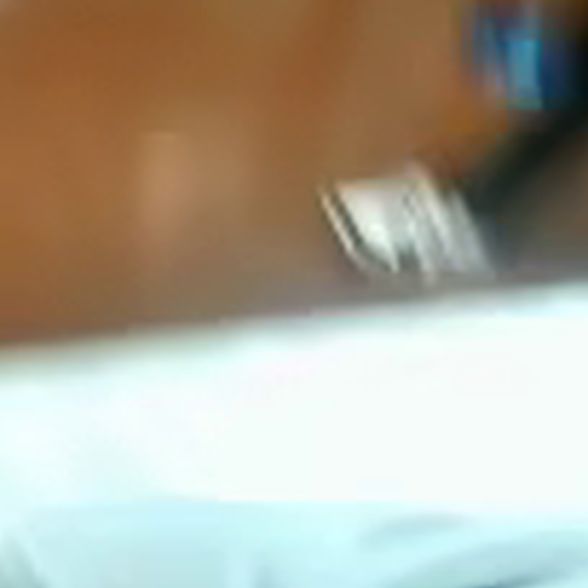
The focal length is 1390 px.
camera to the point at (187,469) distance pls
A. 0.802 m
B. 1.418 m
A. 0.802 m
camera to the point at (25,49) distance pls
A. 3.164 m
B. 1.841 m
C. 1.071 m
C. 1.071 m
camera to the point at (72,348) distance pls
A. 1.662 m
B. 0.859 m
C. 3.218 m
B. 0.859 m
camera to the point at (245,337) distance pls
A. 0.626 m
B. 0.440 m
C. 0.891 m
C. 0.891 m
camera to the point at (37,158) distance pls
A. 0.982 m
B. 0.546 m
A. 0.982 m
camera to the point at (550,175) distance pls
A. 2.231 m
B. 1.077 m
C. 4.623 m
B. 1.077 m
